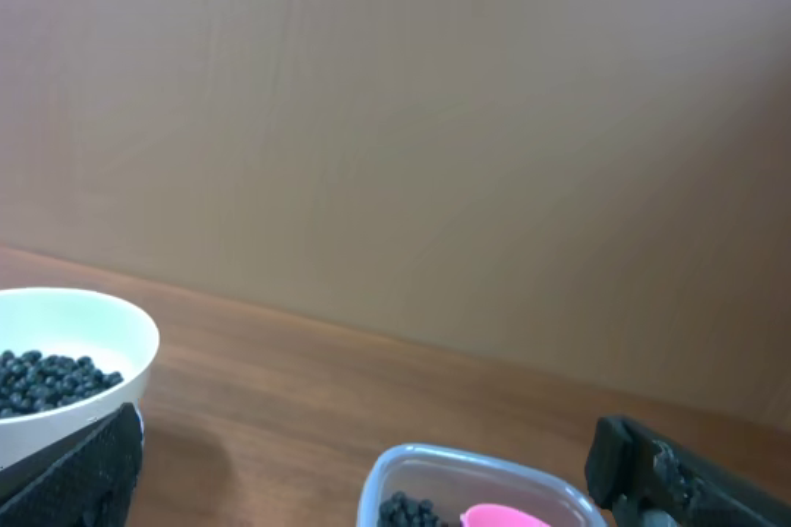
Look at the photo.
1. What is the separation between the fingertips and the bowl at pixel <73, 322>?
a) 388 millimeters
b) 619 millimeters
a
